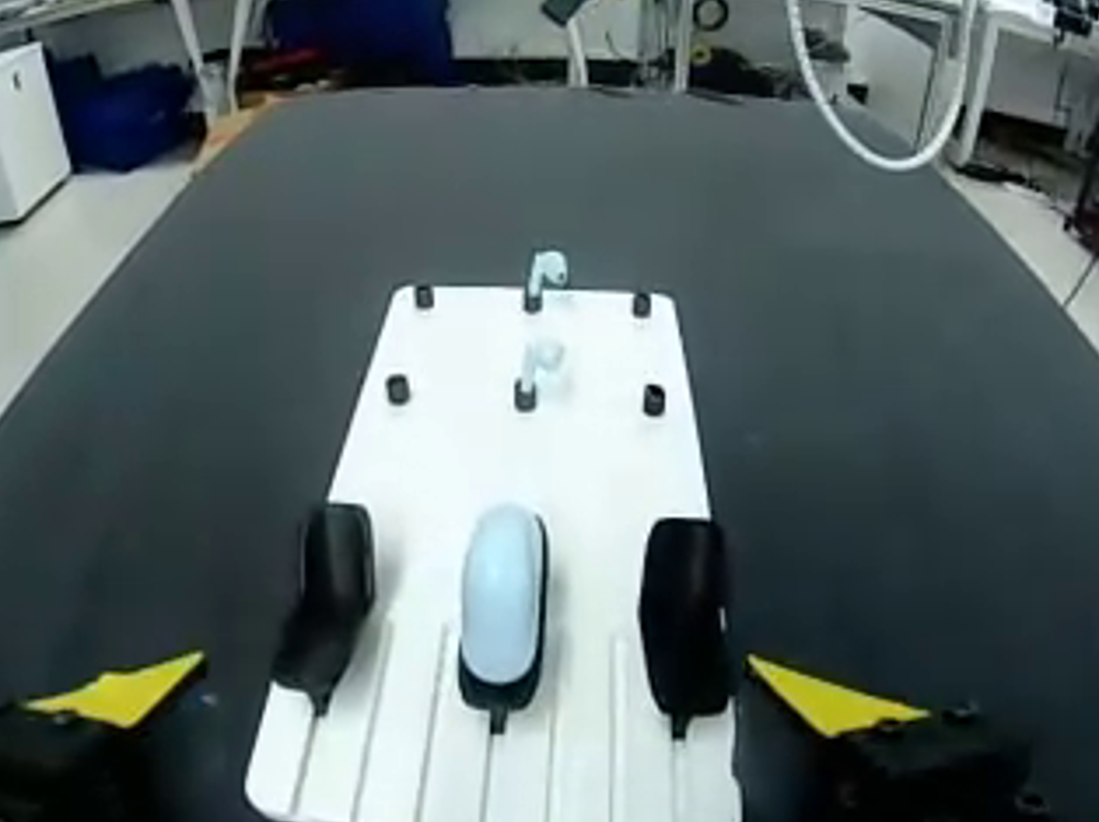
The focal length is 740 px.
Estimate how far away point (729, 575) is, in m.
0.279
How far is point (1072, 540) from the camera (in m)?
0.272
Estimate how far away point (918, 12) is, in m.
1.859
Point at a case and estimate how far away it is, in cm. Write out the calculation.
Position in the image: (502, 599)
Opposite edges: (459, 614), (543, 619)
Size in the image = √((543 - 459)² + (619 - 614)²) = 84 px
Actual size ≈ 2.5 cm
Depth = focal length · actual size / size in the image = 740 · 2.5 / 84 = 22.0 cm
